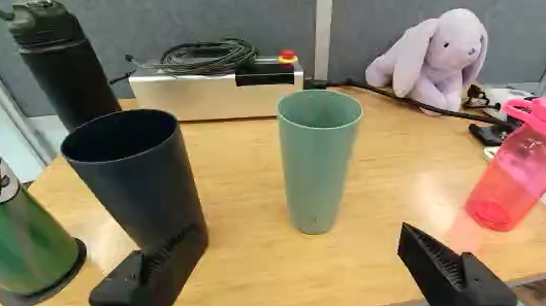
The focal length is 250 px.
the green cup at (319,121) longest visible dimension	175 millimeters.
